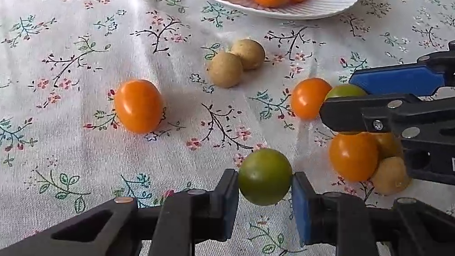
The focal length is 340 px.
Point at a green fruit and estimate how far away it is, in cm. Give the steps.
Pixel: (264, 176)
Opposite edges: (265, 148), (265, 205)
Size in the image = 205 − 148 = 57 px
True size ≈ 2.6 cm
Distance = focal length × true size ÷ size in the image = 340 × 2.6 ÷ 57 = 15.5 cm
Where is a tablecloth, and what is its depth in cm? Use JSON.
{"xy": [50, 64], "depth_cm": 22.8}
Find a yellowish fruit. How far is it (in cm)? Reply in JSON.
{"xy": [391, 176], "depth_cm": 20.6}
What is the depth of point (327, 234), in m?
0.10
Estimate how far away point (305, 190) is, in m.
0.12
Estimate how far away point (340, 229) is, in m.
0.08
